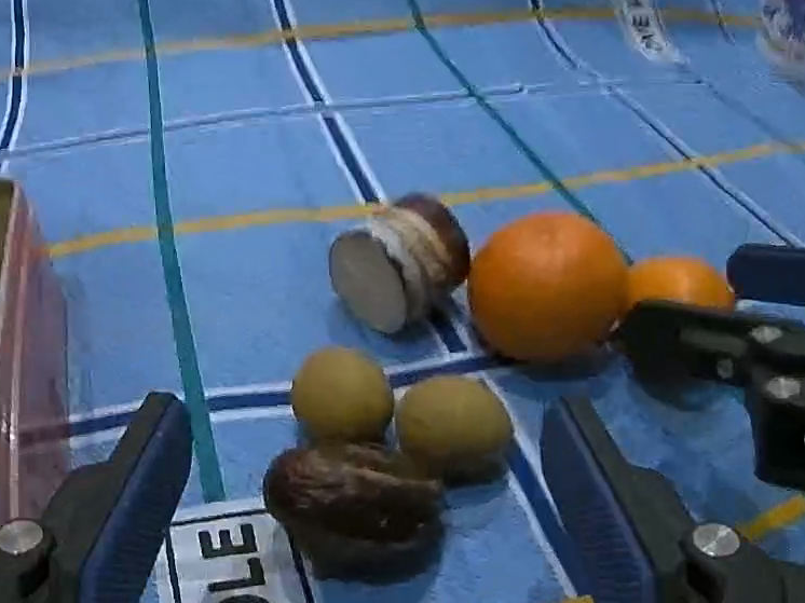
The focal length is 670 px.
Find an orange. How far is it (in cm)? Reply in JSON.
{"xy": [549, 281], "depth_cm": 17.6}
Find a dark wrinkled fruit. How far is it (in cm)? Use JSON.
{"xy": [352, 505], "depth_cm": 12.3}
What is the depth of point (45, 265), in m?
0.19
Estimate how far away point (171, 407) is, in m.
0.11
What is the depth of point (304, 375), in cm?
16.5
